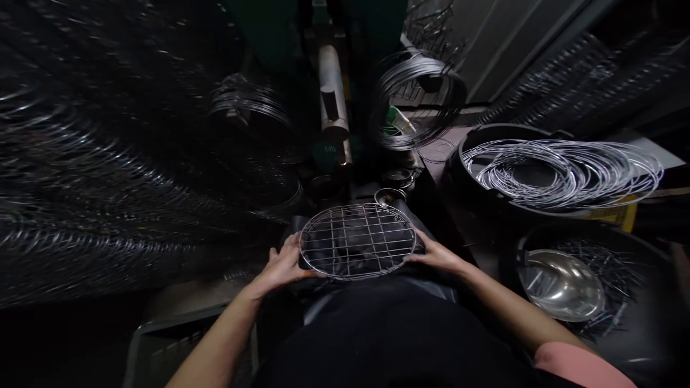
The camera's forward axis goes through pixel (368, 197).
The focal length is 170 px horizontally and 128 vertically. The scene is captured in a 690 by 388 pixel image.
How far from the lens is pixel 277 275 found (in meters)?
0.310

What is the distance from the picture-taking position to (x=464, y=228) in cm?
53.4

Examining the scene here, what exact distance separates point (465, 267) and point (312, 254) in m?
0.350

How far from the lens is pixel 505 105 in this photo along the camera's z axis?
0.951 metres

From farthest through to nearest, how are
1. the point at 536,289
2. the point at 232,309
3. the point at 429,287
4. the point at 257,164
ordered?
the point at 257,164
the point at 536,289
the point at 429,287
the point at 232,309

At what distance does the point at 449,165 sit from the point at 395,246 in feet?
1.142

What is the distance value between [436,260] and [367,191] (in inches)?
29.48

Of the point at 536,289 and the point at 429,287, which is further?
the point at 536,289

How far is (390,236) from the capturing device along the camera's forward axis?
45.8 centimetres

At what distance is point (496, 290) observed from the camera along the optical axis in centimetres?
29.1

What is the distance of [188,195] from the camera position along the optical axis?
547mm

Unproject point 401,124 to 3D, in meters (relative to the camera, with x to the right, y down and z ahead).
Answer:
(0.154, -0.454, 0.803)

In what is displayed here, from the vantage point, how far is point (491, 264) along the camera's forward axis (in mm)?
495

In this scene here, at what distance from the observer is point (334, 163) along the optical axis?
901 mm

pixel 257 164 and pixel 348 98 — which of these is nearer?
pixel 348 98

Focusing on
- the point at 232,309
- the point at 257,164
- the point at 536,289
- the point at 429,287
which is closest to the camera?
the point at 232,309

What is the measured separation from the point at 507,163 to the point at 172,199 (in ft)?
3.473

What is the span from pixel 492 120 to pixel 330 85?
1094mm

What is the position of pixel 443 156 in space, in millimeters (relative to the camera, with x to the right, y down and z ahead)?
(288, -212, 663)

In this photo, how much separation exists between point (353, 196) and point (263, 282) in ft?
2.287

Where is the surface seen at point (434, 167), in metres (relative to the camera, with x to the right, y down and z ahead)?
(0.247, -0.147, 0.643)

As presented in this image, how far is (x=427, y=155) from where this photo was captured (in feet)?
2.195

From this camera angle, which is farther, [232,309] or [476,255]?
[476,255]
